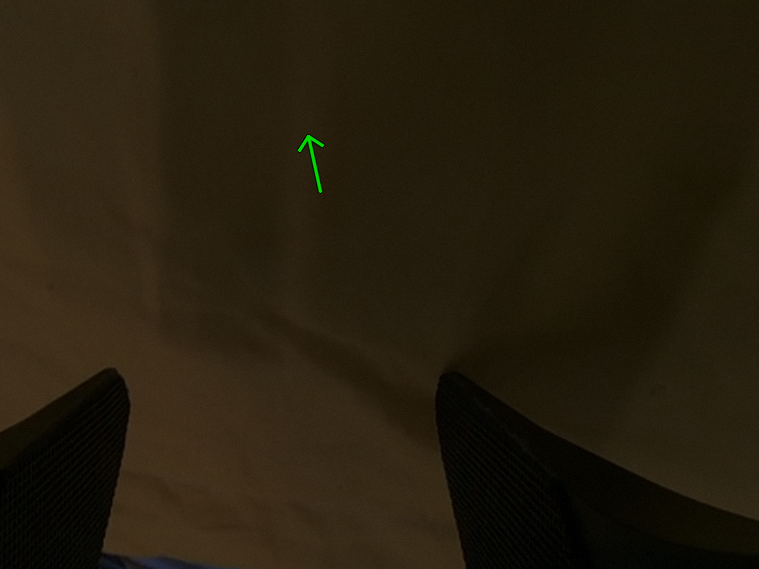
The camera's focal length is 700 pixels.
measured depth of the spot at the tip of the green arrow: 12 centimeters.
